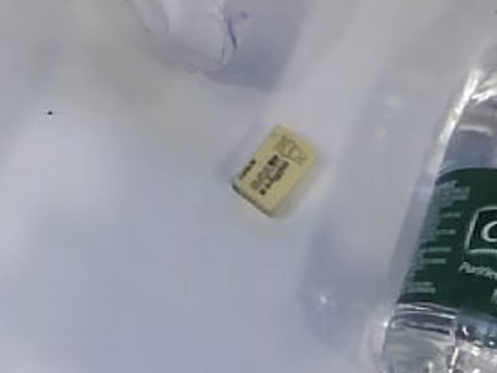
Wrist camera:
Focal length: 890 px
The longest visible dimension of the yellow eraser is 3.3 cm.
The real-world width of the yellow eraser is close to 2.1 cm.
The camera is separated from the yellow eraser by 37.2 cm.
